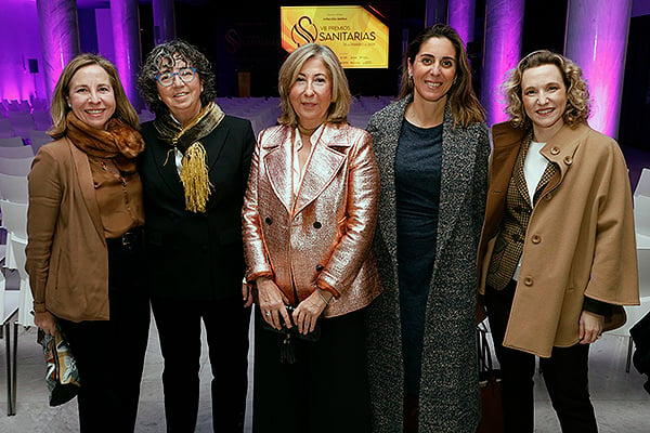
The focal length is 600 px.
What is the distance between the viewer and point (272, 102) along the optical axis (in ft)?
49.1

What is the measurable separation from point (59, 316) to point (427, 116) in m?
1.53

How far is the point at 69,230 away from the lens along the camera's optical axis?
212 cm

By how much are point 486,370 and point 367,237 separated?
1.11 metres

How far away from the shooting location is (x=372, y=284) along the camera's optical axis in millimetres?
2143

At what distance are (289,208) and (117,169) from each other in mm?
690

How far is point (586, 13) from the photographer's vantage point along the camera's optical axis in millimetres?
5418

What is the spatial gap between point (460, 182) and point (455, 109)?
0.29 m

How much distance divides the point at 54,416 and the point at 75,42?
22.2ft

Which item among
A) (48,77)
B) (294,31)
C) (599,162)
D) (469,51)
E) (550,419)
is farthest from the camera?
(294,31)

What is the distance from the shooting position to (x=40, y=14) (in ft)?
27.5

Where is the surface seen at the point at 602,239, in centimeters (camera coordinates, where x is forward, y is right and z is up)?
(203, 94, -8)

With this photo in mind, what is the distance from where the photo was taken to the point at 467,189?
6.95 ft

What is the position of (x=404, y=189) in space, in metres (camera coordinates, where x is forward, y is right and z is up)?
(2.16, 0.28, 0.09)

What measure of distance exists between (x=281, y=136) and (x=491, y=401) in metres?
1.41

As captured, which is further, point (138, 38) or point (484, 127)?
point (138, 38)

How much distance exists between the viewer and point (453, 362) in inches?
87.3

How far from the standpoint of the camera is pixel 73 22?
8.45 meters

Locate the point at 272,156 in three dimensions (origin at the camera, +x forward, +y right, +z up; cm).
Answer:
(211, -18, 21)

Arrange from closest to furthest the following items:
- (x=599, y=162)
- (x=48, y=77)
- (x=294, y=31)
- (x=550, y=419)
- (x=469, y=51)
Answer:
(x=599, y=162), (x=550, y=419), (x=48, y=77), (x=469, y=51), (x=294, y=31)

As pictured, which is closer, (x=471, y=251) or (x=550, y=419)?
(x=471, y=251)

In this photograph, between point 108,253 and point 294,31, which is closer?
point 108,253

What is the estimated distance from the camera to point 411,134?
221 cm
